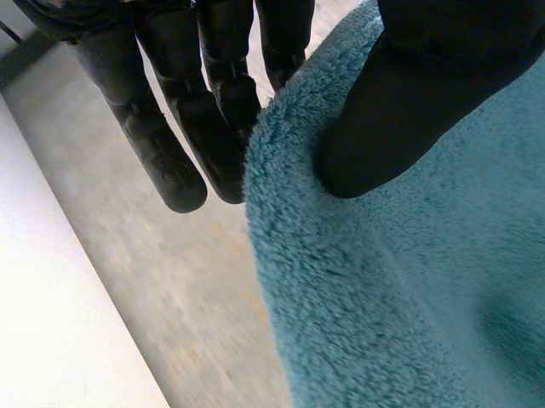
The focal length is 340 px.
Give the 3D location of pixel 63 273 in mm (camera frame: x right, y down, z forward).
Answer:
(-381, 121, 602)

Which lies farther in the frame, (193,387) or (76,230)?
(76,230)

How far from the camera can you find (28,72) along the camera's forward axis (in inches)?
39.09

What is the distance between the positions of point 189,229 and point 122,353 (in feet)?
0.84

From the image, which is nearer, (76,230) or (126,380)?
(126,380)

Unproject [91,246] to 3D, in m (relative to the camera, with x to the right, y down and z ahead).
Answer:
(-0.400, 0.087, 0.731)

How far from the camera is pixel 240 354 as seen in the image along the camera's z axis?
57.2 cm

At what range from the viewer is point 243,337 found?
581mm

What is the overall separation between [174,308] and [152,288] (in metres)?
0.07

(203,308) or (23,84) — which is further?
(23,84)

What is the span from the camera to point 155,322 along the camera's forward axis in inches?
25.34

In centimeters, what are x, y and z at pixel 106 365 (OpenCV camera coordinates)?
(-26.6, 25.3, 52.9)

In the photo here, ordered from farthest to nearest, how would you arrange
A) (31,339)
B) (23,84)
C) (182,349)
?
(23,84) > (182,349) > (31,339)

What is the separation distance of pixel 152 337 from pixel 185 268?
14.3 centimetres

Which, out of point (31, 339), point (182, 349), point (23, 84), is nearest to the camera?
point (31, 339)

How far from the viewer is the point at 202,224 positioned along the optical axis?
69.0 centimetres

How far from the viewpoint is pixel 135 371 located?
1.882ft

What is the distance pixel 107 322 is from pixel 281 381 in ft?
1.09

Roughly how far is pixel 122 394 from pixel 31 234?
336 mm

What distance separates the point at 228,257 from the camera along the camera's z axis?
2.116ft

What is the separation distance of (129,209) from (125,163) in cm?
12.2

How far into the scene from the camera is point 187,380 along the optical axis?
58.2 centimetres

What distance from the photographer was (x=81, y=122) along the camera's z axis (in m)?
0.86
